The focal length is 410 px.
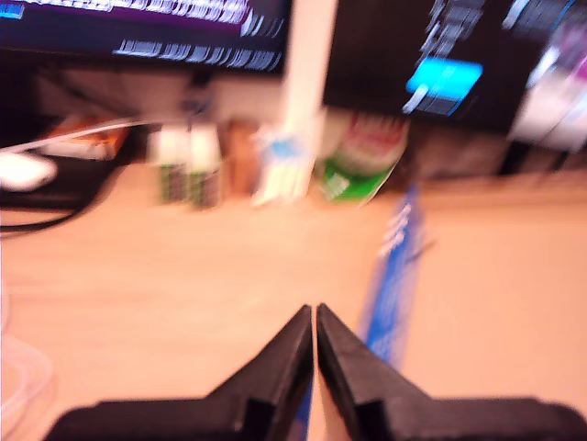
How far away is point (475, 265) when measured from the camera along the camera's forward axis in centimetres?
43.6

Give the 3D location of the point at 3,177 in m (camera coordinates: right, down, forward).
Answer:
(-0.300, -0.051, 0.415)

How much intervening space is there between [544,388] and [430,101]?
0.31m

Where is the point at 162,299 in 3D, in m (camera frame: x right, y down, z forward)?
(-0.114, 0.057, 0.337)

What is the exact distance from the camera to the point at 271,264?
1.297ft

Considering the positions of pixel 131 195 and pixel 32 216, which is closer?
pixel 32 216

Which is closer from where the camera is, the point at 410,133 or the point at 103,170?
the point at 103,170

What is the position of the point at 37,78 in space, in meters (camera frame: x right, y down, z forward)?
(-0.338, -0.191, 0.528)

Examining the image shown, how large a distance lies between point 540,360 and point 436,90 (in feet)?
0.97

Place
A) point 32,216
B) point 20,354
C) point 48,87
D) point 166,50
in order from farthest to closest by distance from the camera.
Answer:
point 48,87, point 166,50, point 32,216, point 20,354

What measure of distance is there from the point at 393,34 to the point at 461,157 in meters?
0.26

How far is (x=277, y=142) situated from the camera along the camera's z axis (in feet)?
1.75

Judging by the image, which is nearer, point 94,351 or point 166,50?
point 94,351

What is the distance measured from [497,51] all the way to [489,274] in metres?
0.23

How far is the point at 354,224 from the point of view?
1.582 ft

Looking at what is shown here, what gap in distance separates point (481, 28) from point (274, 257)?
31.8cm

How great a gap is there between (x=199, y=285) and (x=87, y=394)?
12.1 cm

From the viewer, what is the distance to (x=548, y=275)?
17.20 inches

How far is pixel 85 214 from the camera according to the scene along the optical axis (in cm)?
43.1

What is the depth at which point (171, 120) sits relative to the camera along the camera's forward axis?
587mm

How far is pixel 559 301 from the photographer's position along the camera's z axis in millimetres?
398

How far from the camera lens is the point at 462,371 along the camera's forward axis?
0.31 metres

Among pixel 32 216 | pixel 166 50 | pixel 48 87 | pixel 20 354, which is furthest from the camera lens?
pixel 48 87
